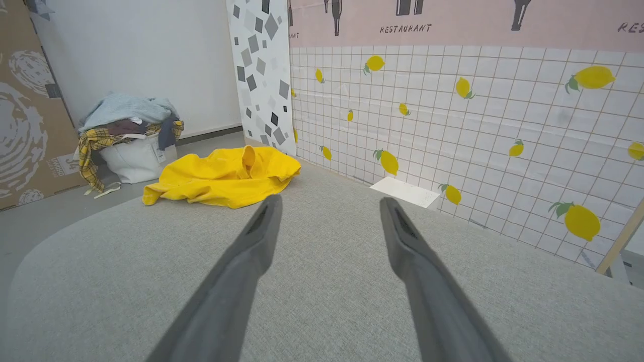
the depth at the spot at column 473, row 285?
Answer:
26 cm
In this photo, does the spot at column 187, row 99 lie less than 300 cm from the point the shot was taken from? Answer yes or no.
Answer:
Yes
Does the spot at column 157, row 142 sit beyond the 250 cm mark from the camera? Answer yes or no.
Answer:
No
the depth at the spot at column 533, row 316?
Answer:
23 cm
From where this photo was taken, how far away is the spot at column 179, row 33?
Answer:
151 cm
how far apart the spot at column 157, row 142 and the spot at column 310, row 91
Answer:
83 cm
